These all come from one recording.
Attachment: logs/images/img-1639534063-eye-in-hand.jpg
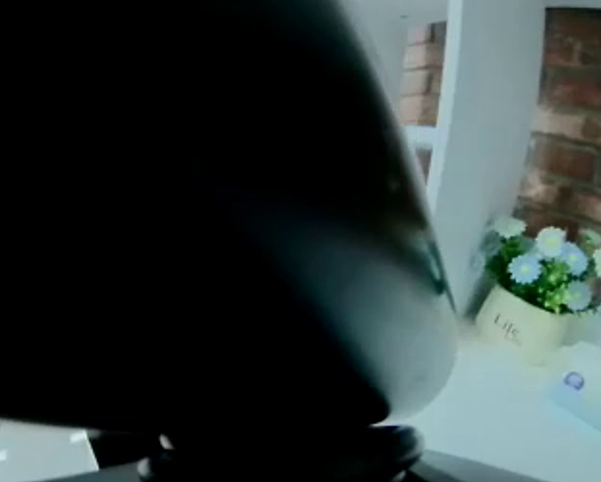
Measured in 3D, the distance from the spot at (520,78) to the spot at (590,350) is 35.3 centimetres.
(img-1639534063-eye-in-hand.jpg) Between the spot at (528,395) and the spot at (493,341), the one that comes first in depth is the spot at (528,395).
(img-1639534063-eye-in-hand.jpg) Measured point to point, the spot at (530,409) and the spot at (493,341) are 11.7 centimetres apart.
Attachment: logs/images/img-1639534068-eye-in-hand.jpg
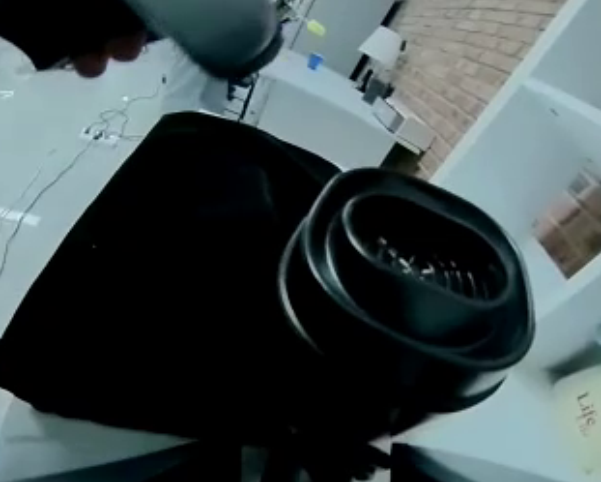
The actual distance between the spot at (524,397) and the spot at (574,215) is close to 44.8 centimetres.
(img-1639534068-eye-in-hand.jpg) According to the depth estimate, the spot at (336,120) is 98.5 centimetres from the camera.
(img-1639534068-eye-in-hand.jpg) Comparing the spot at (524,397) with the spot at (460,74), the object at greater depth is the spot at (460,74).
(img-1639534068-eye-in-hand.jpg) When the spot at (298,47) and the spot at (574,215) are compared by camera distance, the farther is the spot at (298,47).
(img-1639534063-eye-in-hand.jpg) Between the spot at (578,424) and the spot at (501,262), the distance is 22.2 centimetres.
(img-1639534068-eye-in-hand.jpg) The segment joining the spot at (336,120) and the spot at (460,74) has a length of 53.7 centimetres.
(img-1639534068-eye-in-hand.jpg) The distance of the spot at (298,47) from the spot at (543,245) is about 219.8 centimetres.
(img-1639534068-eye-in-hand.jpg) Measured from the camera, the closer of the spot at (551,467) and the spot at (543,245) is the spot at (551,467).
